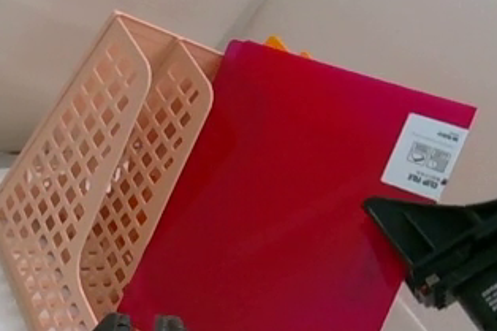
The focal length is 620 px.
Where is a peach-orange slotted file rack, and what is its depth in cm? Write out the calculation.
Position in the image: (72, 216)
Opposite edges: (24, 312), (161, 30)
Apparent size = sqrt((161 - 24)^2 + (312 - 30)^2) = 314 px
Physical size ≈ 30.3 cm
Depth = focal length * physical size / apparent size = 620 * 30.3 / 314 = 59.8 cm
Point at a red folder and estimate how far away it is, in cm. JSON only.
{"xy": [276, 268], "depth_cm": 58.4}
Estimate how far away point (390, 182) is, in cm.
55.7
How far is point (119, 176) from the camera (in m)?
0.649
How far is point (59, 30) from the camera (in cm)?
69.5
